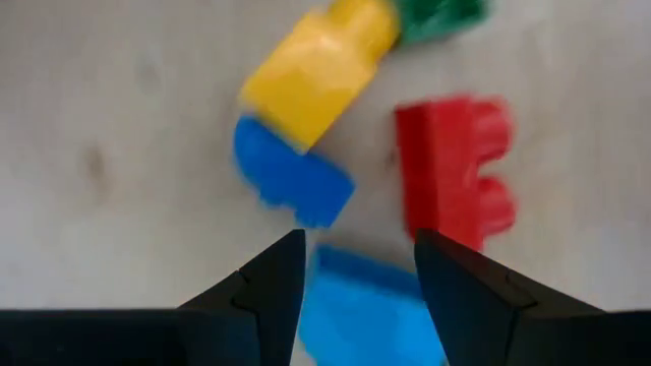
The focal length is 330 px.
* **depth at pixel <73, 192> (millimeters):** 143
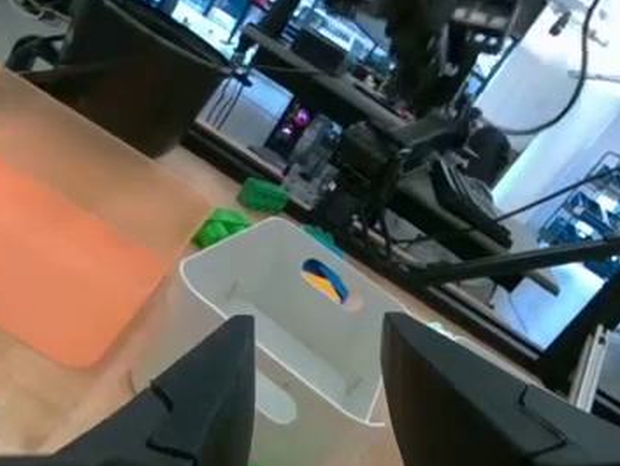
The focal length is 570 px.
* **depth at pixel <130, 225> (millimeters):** 448
